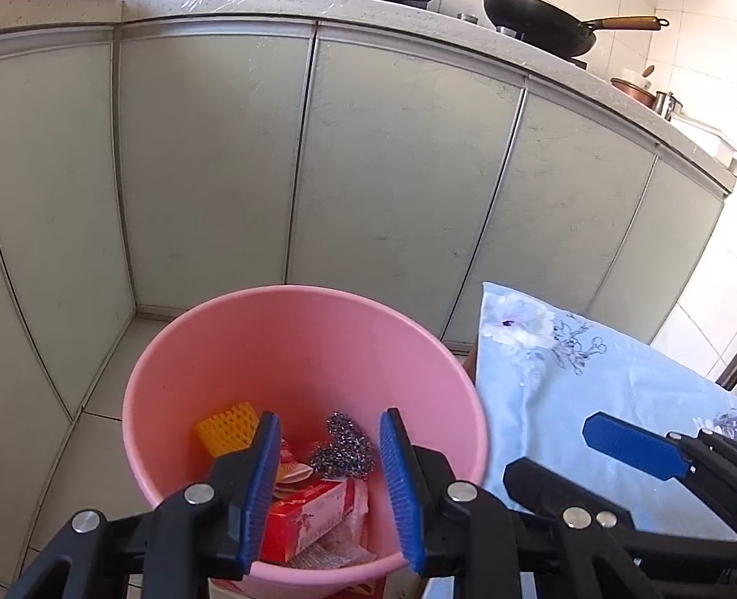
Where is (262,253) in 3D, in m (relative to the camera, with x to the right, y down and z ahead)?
(-0.223, -0.098, 0.792)

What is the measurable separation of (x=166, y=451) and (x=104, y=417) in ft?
1.93

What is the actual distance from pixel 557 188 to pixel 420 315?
43.8cm

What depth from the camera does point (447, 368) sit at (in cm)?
27.0

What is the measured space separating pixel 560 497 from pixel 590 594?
6.3 centimetres

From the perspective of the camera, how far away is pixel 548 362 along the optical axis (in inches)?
11.82

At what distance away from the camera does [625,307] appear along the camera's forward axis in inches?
37.14

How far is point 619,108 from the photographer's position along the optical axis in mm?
614

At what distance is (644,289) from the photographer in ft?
2.98

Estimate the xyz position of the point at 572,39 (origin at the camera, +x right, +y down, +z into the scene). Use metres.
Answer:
(0.517, -0.644, 0.694)

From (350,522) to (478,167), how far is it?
654 millimetres

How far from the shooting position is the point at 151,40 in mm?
502

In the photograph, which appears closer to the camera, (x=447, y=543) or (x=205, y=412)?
(x=447, y=543)

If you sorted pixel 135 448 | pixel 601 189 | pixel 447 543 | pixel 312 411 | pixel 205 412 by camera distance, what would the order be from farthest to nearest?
pixel 601 189, pixel 312 411, pixel 205 412, pixel 135 448, pixel 447 543

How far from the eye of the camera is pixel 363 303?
0.31 m

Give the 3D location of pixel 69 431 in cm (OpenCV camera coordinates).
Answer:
(-56.1, 24.4, 53.6)

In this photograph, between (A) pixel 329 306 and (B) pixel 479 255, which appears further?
(B) pixel 479 255

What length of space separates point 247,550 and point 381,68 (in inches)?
27.59

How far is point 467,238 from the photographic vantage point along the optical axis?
0.80 m

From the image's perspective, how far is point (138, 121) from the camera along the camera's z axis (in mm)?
592

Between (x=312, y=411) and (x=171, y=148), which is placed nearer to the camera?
(x=312, y=411)

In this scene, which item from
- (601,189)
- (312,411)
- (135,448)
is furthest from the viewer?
(601,189)

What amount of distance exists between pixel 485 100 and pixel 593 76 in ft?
0.82
